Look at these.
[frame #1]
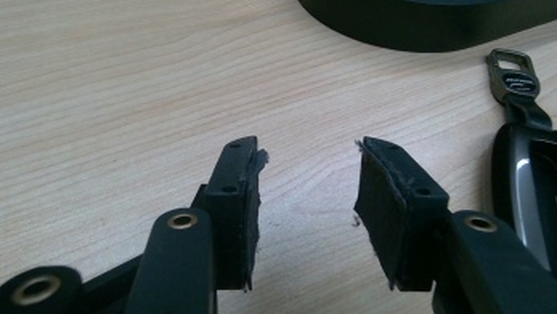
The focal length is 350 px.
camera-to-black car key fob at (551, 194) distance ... 134 mm
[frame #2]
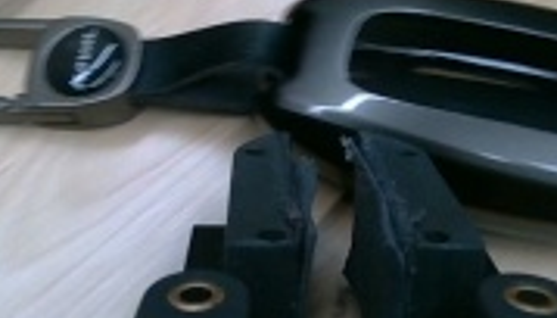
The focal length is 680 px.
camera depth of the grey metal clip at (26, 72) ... 132 mm
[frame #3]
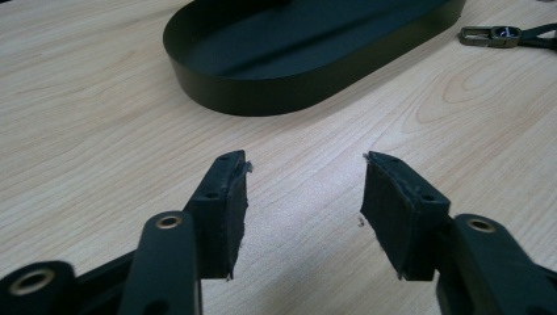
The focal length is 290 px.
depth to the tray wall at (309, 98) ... 195 mm
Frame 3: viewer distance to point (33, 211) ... 159 mm
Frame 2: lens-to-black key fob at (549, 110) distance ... 98 mm
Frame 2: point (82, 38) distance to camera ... 116 mm
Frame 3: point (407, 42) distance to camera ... 226 mm
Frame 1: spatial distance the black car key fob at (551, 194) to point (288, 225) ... 102 mm
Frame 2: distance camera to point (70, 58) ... 118 mm
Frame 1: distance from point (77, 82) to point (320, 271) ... 153 mm
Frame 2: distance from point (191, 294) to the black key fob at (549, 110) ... 60 mm
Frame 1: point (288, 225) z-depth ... 138 mm
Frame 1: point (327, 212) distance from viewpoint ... 142 mm
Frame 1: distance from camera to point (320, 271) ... 128 mm
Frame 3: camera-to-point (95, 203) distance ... 160 mm
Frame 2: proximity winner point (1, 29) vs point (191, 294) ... point (191, 294)
